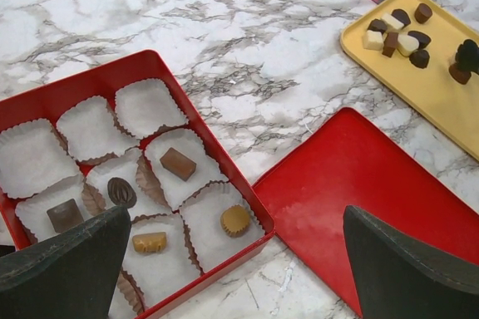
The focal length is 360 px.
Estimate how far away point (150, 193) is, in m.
0.37
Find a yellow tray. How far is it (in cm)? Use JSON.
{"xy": [476, 114], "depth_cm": 52.1}
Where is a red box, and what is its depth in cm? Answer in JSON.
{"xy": [47, 100], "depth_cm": 37.3}
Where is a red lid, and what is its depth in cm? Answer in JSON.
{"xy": [348, 168], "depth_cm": 44.2}
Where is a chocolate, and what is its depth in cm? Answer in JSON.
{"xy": [177, 163], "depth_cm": 39.0}
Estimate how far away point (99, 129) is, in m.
0.39
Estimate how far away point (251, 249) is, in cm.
32.4
